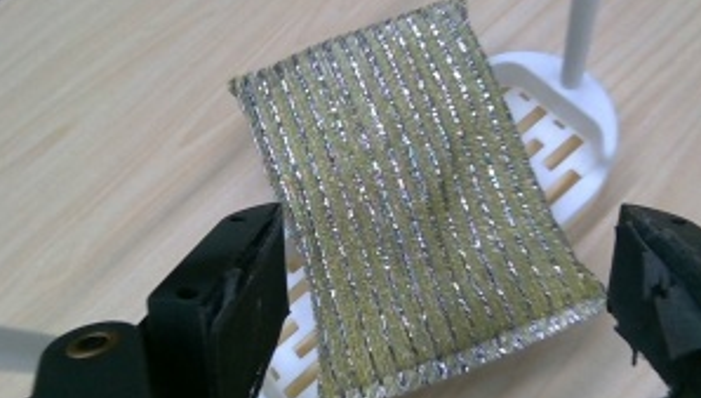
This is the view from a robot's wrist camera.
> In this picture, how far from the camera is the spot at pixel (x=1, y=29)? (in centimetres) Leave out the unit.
30.8
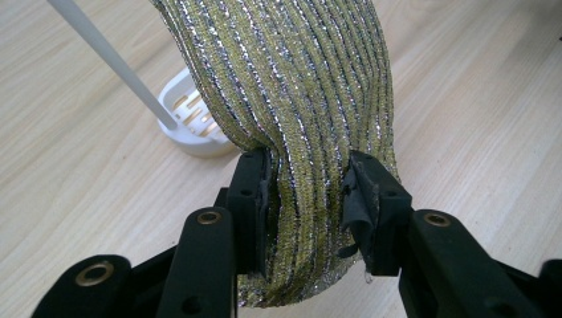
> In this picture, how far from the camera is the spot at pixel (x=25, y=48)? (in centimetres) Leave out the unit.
26.8
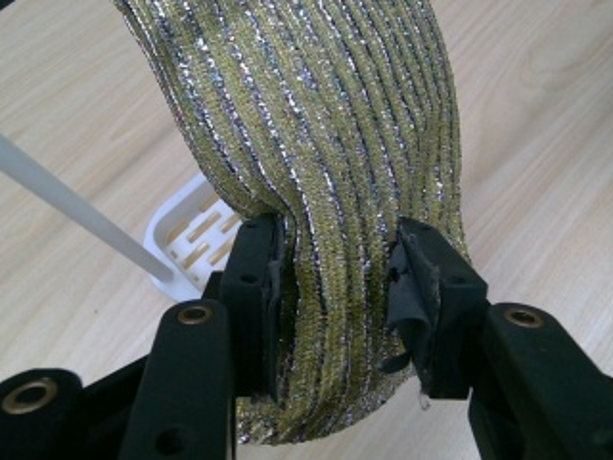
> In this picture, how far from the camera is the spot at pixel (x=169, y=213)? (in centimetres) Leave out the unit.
21.0
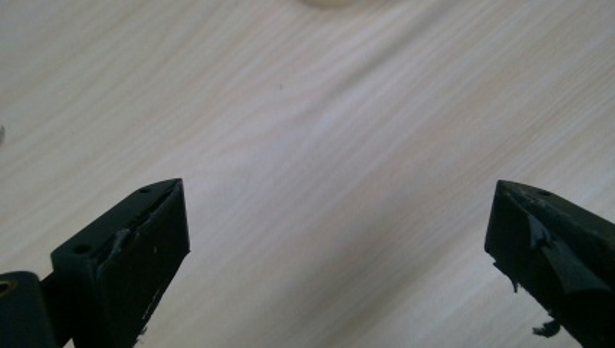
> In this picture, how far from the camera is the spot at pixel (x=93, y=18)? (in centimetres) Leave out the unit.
24.4
